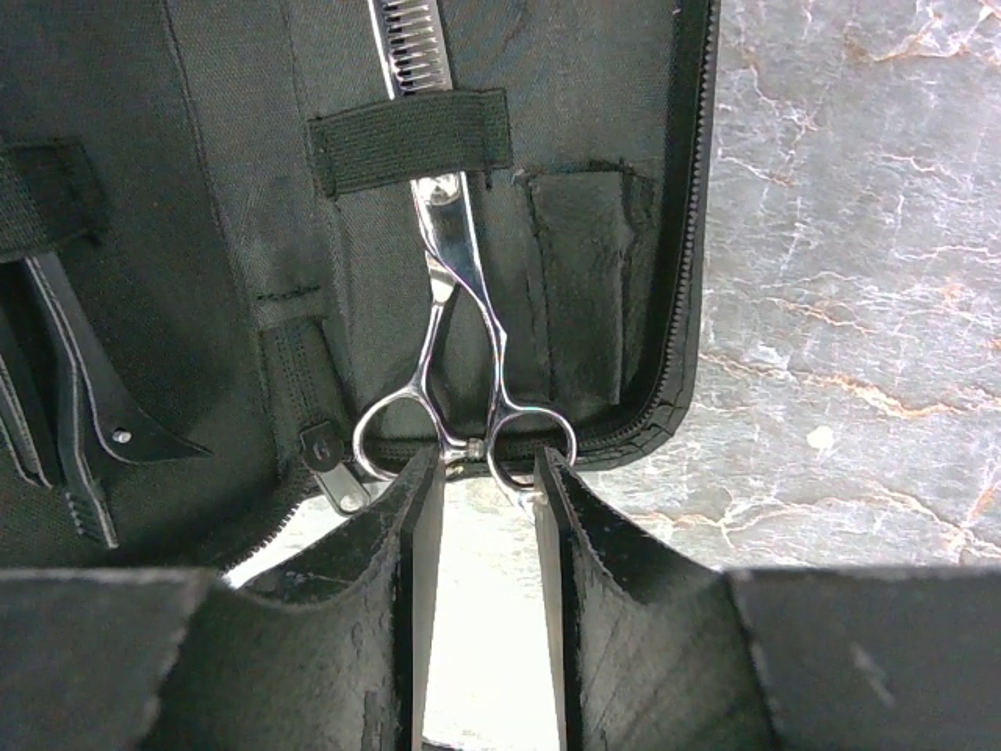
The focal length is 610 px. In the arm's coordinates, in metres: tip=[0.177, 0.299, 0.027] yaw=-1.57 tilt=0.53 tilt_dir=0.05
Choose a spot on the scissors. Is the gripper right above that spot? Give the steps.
Scissors: pixel (443, 204)
Spot straight below the gripper: (491, 440)
Gap right in the image ~ -0.010 m
Gap up in the image ~ 0.060 m
Image right, in the arm's axes = (cos(yaw), sin(yaw)) = (cos(-1.57), sin(-1.57)) = (0.001, -1.000)
Image up, in the arm's axes = (-sin(yaw), cos(yaw)) = (1.000, 0.001)
Move = gap right * image right + gap up * image up = -0.010 * (0.001, -1.000) + 0.060 * (1.000, 0.001) = (0.060, 0.010) m
New position = tip + move = (0.177, 0.299) + (0.060, 0.010) = (0.237, 0.309) m
Length of the move = sqrt(0.060**2 + 0.010**2) = 0.061 m
Lined up (within 0.02 m)? 0.061 >= 0.02, so no
